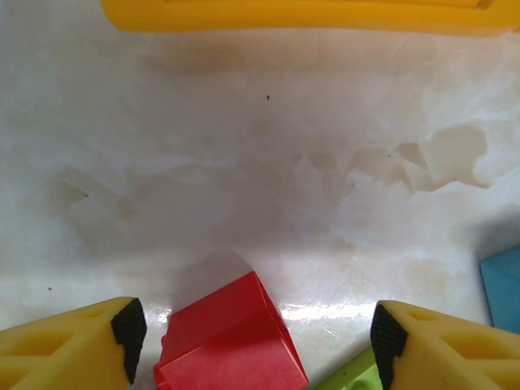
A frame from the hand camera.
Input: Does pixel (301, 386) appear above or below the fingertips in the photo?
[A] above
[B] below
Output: [B] below
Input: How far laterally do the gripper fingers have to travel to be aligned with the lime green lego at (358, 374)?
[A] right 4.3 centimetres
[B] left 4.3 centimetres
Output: [A] right 4.3 centimetres
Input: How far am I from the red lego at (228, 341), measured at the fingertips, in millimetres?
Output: 15 millimetres
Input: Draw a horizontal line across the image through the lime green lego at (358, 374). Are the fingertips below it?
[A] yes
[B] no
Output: [B] no
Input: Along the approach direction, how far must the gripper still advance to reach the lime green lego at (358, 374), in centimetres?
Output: 1.9 centimetres
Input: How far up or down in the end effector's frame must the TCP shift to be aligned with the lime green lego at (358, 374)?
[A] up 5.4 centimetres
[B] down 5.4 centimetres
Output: [B] down 5.4 centimetres
